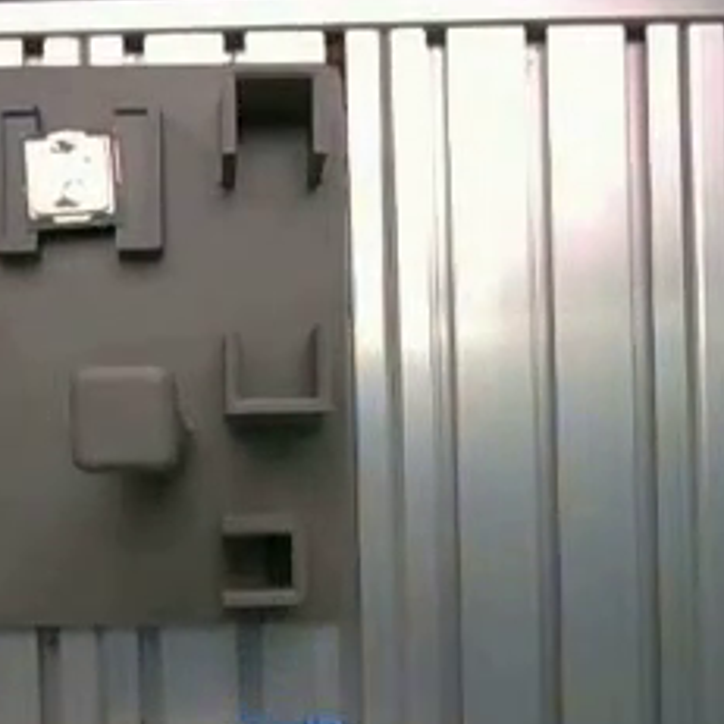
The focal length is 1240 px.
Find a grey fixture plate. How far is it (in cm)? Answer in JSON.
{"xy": [189, 299], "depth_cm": 48.3}
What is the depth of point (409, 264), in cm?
49.1
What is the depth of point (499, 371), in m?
0.492
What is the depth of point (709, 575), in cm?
49.4
